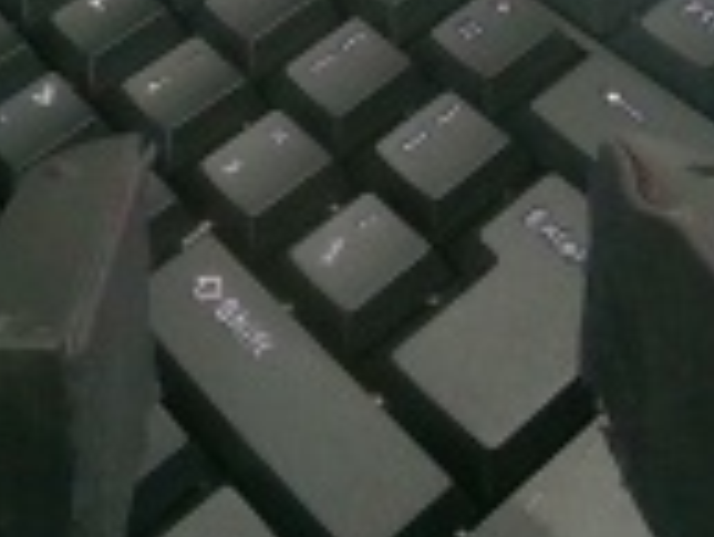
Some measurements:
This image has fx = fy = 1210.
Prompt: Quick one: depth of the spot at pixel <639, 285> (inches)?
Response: 3.6 in.

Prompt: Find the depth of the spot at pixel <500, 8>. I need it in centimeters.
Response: 17.1 cm.

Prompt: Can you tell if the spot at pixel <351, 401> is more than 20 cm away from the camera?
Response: No.

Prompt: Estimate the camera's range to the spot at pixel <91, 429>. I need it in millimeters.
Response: 74 mm.

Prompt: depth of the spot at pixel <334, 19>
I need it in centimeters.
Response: 17.5 cm.

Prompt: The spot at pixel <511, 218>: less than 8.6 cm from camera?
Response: No.

